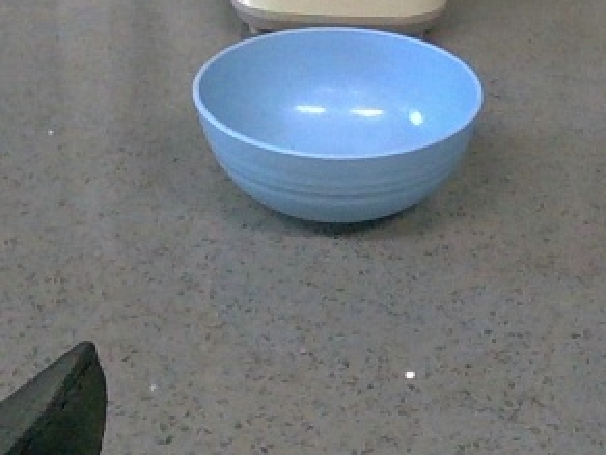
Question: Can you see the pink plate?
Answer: no

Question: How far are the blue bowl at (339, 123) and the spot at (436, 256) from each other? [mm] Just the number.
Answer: 110

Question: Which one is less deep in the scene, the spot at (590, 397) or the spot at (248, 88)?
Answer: spot at (590, 397)

